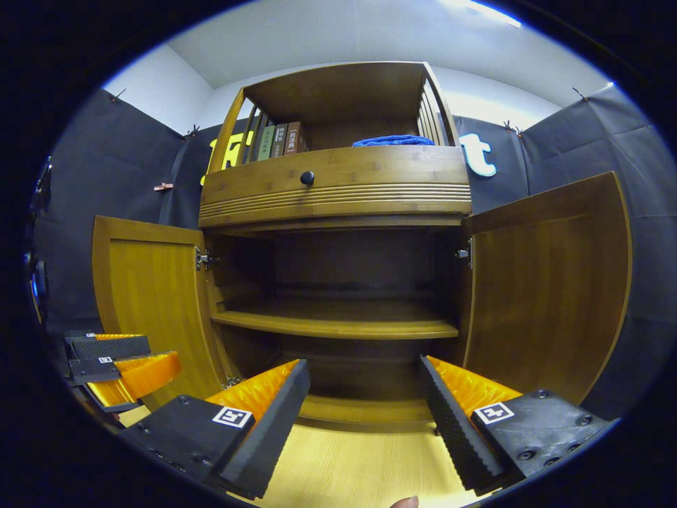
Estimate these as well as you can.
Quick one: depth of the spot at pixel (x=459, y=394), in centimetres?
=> ~7.9cm
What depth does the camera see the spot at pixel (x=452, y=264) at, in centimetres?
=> ~40.7cm
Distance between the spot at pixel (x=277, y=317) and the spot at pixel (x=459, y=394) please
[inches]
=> ~16.9in
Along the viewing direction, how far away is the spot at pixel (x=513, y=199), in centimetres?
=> ~80.4cm
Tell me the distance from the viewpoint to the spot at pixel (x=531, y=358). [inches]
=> ~5.6in
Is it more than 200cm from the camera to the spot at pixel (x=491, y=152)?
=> No
